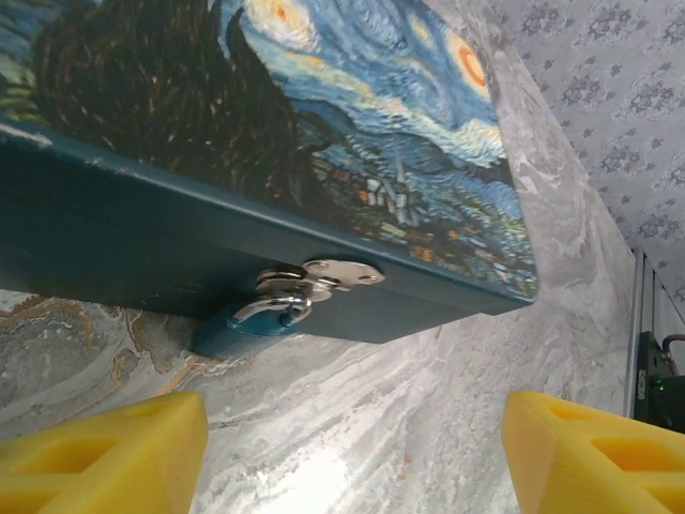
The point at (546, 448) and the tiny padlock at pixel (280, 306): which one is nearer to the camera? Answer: point at (546, 448)
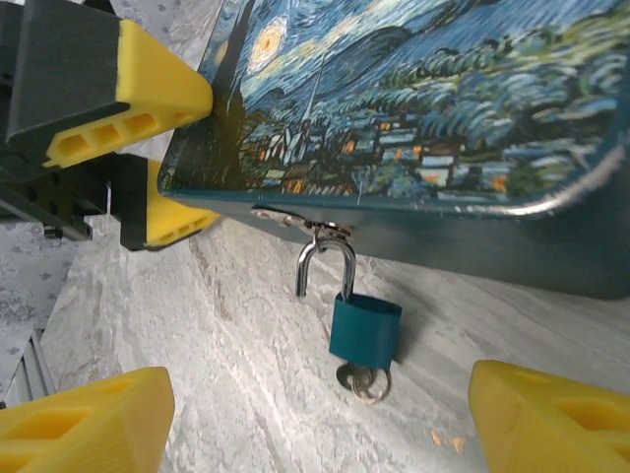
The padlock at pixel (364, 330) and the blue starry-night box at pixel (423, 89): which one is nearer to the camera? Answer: blue starry-night box
